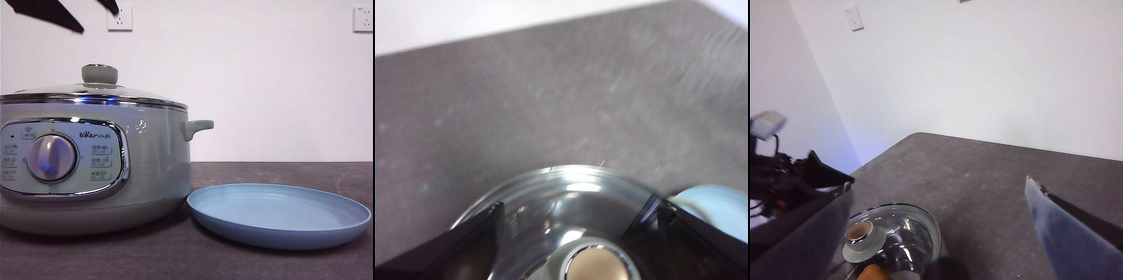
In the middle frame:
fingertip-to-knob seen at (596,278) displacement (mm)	right: 9, down: 58, forward: 18
